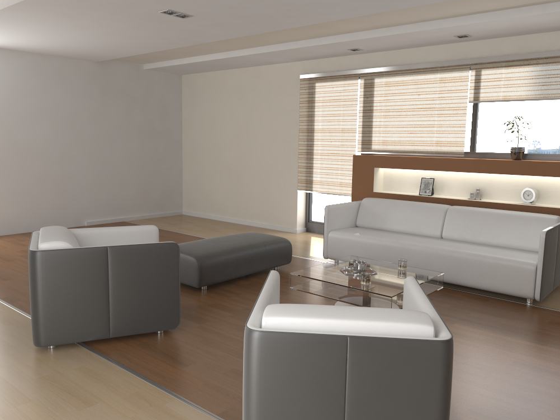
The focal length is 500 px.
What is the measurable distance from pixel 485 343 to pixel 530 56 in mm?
3288

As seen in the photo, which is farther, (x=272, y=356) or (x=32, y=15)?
(x=32, y=15)

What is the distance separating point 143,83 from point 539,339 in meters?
7.00

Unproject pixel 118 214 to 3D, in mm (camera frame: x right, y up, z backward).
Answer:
(-2655, -69, -8173)

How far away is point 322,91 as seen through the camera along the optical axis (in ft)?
22.6

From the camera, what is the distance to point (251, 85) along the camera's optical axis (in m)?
7.79

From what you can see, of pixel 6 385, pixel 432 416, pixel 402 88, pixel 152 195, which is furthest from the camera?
pixel 152 195

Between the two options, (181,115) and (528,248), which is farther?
(181,115)

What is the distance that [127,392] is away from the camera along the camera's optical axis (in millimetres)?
2630

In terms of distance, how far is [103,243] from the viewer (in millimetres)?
3808

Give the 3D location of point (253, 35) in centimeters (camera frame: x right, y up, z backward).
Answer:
(-31, 207, -587)

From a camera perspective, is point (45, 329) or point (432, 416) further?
point (45, 329)

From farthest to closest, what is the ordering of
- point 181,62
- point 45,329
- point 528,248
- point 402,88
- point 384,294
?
1. point 181,62
2. point 402,88
3. point 528,248
4. point 384,294
5. point 45,329

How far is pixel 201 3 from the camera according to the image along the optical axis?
4271 mm

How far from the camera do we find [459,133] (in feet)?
18.7

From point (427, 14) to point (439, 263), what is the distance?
94.4 inches

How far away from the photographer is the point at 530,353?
10.6 ft

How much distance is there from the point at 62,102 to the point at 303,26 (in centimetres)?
396

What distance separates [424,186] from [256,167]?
282 cm

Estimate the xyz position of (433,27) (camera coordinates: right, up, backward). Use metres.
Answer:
(1.55, 1.85, -5.01)

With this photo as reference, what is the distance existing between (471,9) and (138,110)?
18.2ft

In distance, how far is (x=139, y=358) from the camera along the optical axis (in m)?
3.04

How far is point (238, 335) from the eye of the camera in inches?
136
